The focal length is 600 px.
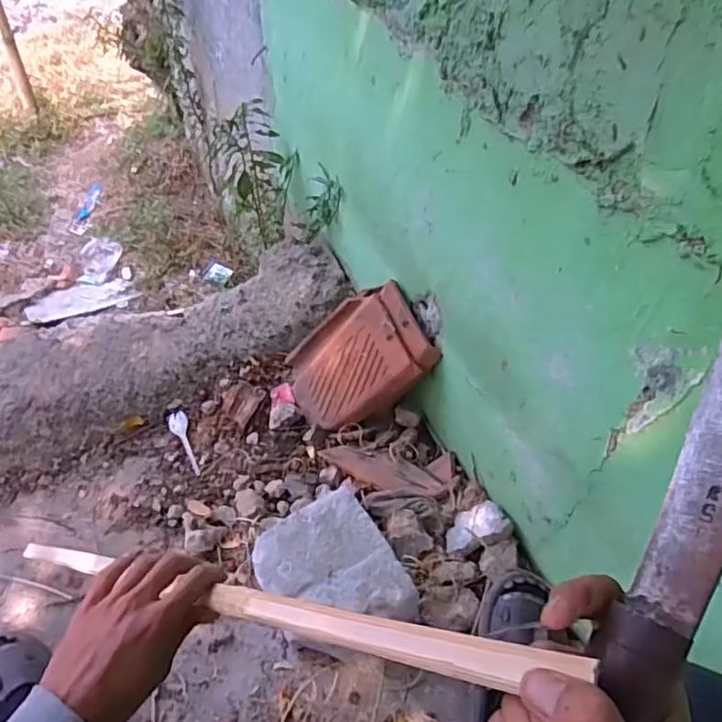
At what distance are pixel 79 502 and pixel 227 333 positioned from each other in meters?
0.443

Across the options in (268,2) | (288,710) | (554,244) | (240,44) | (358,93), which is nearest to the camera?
(554,244)

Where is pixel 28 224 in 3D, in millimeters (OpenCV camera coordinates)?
(-1385, -567, 2506)

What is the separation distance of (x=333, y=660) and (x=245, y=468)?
37.9cm

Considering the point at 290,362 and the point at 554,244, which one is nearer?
the point at 554,244

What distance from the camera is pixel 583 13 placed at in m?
0.585

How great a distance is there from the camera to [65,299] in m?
2.140

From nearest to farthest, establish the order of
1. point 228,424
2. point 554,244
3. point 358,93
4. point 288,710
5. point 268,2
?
point 554,244 → point 288,710 → point 358,93 → point 228,424 → point 268,2

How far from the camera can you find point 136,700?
1.434 ft

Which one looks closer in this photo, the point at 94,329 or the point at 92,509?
the point at 92,509

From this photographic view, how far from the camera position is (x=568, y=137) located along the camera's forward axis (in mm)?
637

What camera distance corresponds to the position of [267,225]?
1.570m

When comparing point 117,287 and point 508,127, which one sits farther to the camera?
point 117,287

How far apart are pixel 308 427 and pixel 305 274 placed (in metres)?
0.368

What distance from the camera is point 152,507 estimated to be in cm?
111.0

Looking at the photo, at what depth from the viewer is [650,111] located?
1.797 feet

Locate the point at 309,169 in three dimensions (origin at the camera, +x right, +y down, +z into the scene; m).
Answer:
(-0.123, -0.454, 1.427)

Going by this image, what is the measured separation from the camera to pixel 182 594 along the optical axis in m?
0.473

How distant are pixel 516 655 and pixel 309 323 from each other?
1100 mm

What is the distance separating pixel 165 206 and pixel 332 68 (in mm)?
1564

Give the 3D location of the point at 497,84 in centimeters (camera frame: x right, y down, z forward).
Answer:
(16.3, -33.1, 71.9)

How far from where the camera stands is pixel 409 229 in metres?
1.039

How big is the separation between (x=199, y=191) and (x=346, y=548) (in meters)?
2.205
